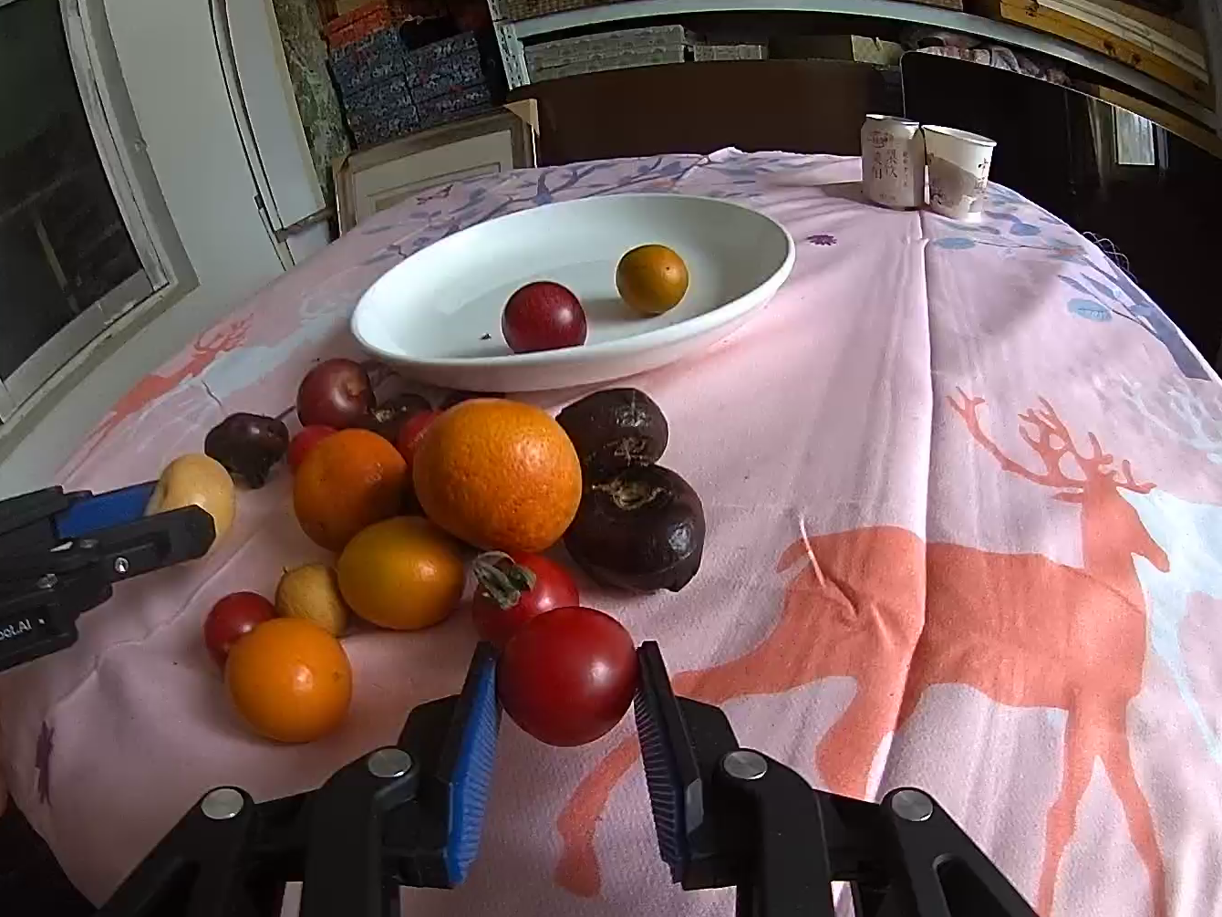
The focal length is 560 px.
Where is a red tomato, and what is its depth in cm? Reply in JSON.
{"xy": [567, 671], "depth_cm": 10.8}
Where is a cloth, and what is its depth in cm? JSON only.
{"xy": [1003, 535], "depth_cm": 14.7}
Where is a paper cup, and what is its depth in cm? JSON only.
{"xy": [957, 161], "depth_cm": 33.5}
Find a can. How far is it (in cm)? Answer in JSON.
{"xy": [892, 144], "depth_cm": 36.6}
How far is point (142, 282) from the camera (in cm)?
104.8
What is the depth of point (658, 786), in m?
0.080
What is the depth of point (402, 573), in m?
0.156
